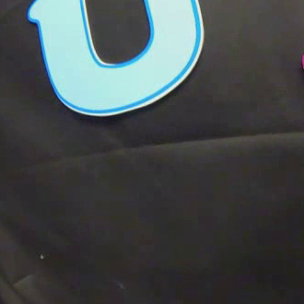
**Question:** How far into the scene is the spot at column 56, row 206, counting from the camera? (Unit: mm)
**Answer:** 602mm

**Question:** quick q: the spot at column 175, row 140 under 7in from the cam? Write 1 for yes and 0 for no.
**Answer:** 0

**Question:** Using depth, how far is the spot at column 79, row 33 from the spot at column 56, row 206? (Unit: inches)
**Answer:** 14.9in

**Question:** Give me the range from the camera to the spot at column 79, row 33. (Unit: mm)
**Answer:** 442mm

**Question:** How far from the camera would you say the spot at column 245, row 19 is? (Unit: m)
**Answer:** 0.330m

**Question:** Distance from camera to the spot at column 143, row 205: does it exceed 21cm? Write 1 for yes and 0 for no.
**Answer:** 1

